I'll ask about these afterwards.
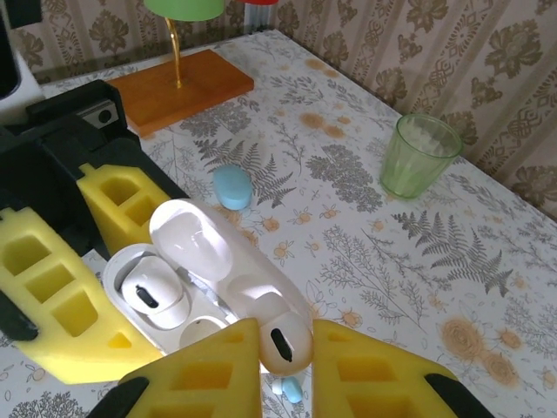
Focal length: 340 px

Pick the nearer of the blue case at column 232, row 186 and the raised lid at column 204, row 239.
raised lid

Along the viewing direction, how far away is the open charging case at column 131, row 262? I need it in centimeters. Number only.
9.9

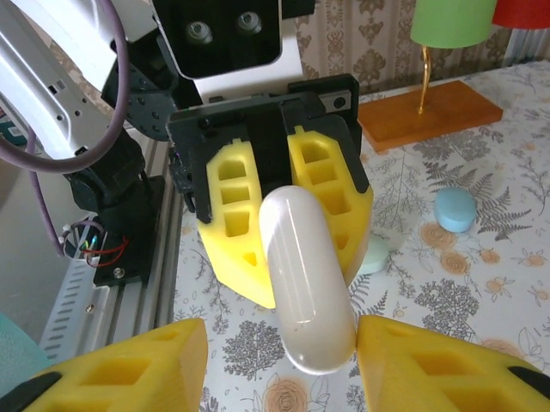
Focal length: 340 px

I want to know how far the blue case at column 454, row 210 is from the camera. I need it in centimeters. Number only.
38.8

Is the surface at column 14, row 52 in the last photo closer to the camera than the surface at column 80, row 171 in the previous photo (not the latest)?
No

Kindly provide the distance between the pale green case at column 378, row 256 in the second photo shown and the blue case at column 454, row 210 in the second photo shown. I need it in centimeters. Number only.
10.6

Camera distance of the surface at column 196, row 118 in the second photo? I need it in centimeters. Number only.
14.9

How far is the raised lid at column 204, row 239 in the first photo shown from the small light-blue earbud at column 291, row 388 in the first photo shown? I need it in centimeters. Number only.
24.0

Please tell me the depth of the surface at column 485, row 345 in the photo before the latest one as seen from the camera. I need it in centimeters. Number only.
35.2

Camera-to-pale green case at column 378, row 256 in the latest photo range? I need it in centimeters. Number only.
37.5

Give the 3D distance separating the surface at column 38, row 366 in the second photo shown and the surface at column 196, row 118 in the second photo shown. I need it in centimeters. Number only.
32.4

